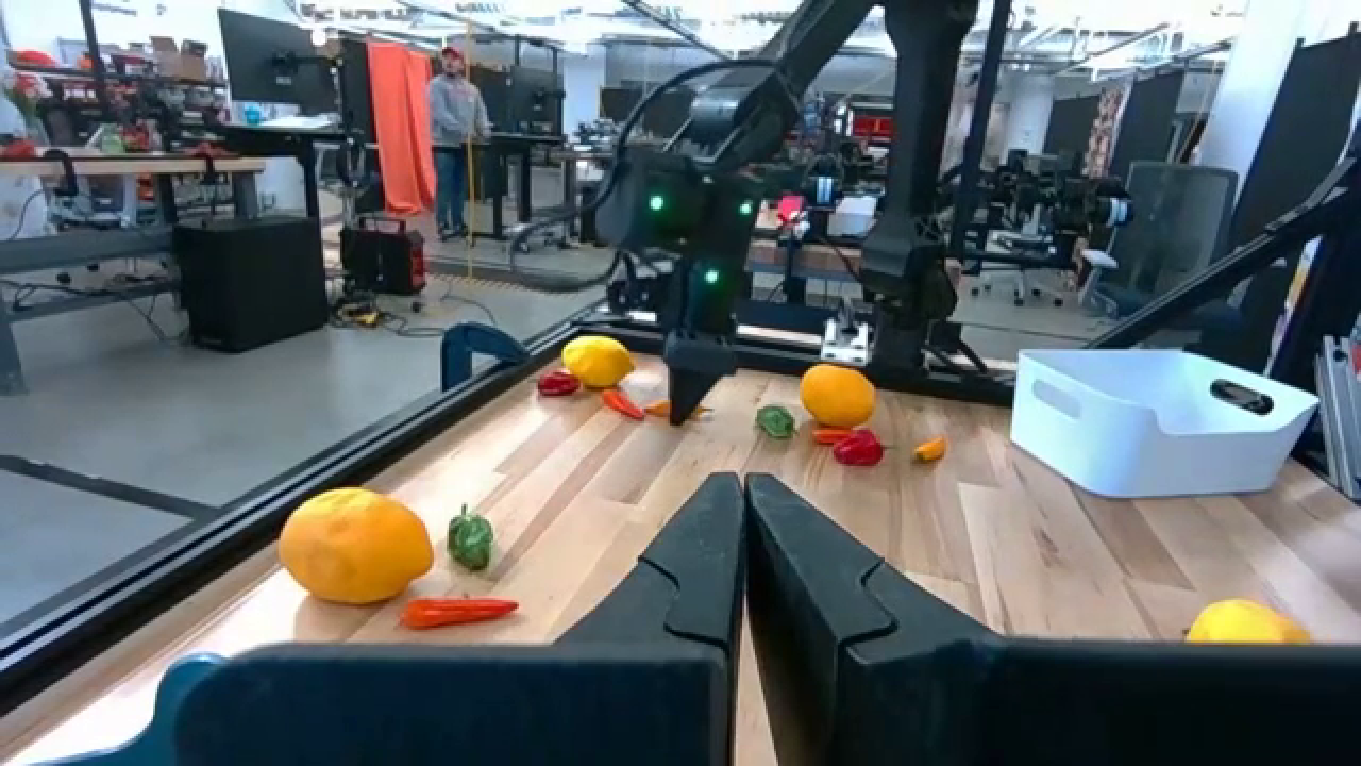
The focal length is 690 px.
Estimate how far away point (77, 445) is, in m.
2.33
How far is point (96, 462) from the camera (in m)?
2.23
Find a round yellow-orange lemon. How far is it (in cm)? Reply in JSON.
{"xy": [356, 550], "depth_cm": 33.9}
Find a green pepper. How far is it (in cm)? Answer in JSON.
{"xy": [471, 528], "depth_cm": 39.7}
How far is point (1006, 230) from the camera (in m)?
2.24
